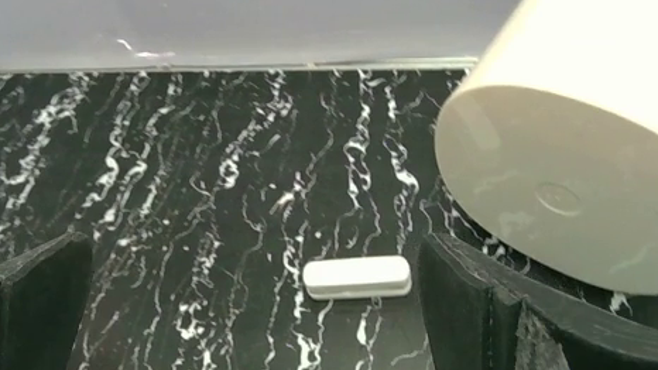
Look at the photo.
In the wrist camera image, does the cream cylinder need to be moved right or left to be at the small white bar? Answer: left
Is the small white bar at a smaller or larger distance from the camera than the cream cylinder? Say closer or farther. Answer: farther
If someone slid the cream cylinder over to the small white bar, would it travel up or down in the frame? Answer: down
